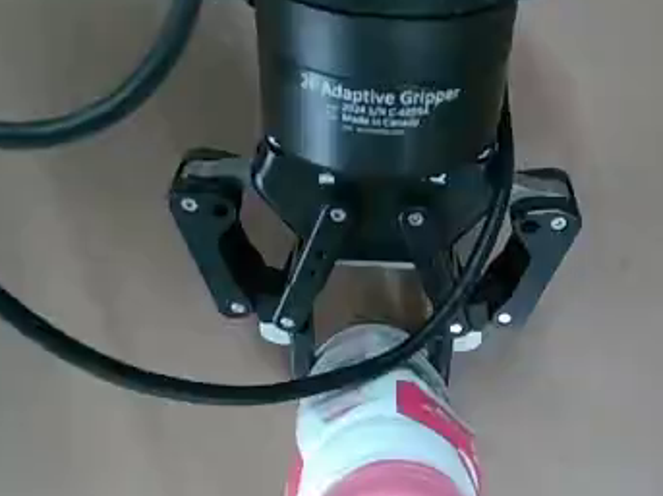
Operator: Which has the larger depth value, the point at (x=333, y=390) or the point at (x=115, y=244)?
Robot: The point at (x=115, y=244), I'd say.
Operator: Compare the depth of the point at (x=441, y=276) and the point at (x=263, y=466); which is closer to the camera?
Robot: Closer: the point at (x=441, y=276)
Operator: Now determine: the point at (x=271, y=303) or the point at (x=41, y=288), which is farther from the camera?
Robot: The point at (x=41, y=288) is the more distant one.
Operator: Find the depth of the point at (x=555, y=336). In mm, please.
Robot: About 337 millimetres from the camera.
Operator: In three-dimensional space, how far apart are the point at (x=441, y=276) and the point at (x=115, y=244) (mm)?
Robot: Roughly 164 millimetres.
Operator: Estimate the true distance between the point at (x=41, y=288) and the point at (x=555, y=336). In mm, please.
Robot: My estimate is 235 millimetres.
Operator: how far the point at (x=333, y=390) from the point at (x=271, y=303)
In mm, please.
Robot: I'd say 80 millimetres.
